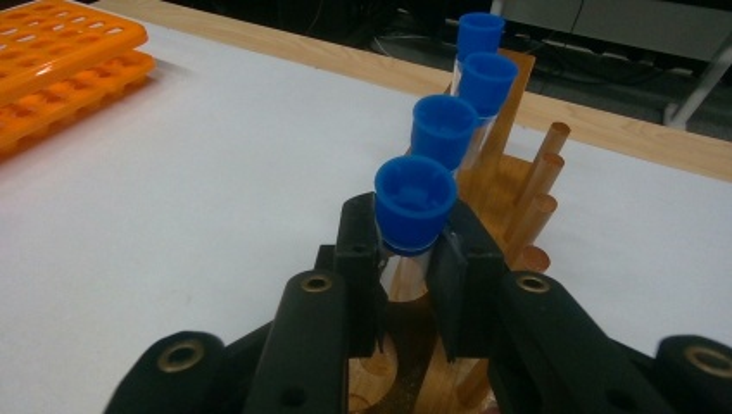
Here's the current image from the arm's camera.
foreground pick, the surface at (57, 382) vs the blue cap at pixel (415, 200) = The blue cap at pixel (415, 200).
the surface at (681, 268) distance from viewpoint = 21.7 centimeters.
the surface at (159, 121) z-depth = 30.1 centimeters.
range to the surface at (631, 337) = 18.7 centimeters.
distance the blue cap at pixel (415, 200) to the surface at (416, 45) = 195.5 centimeters.
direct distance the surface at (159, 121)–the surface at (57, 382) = 20.2 centimeters.
